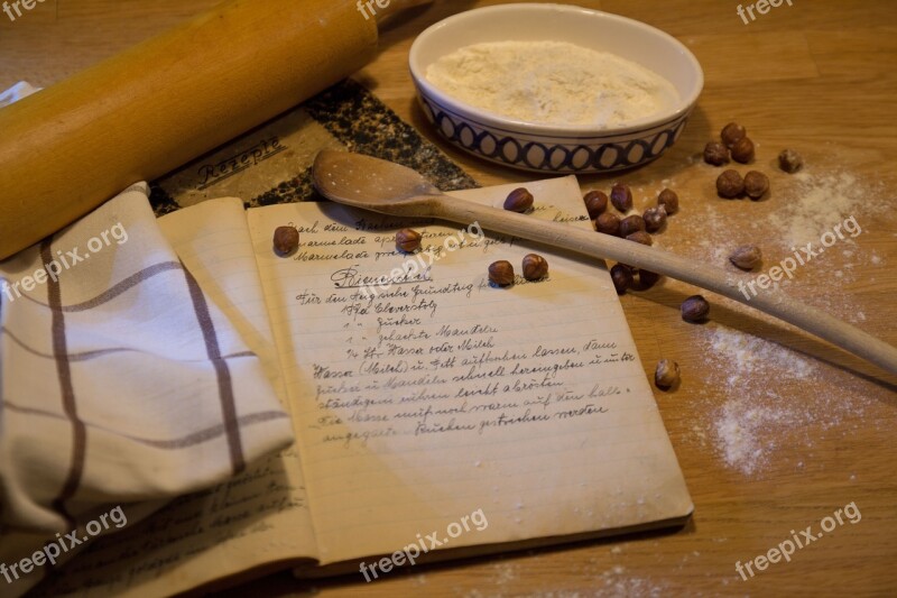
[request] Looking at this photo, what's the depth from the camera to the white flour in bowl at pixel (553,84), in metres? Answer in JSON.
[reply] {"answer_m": 0.59}
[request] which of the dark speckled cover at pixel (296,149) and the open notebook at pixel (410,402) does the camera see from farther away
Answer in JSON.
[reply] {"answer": "dark speckled cover"}
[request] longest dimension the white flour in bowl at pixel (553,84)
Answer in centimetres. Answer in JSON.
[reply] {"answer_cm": 14}
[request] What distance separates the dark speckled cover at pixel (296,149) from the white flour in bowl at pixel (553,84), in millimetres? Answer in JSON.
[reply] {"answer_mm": 142}
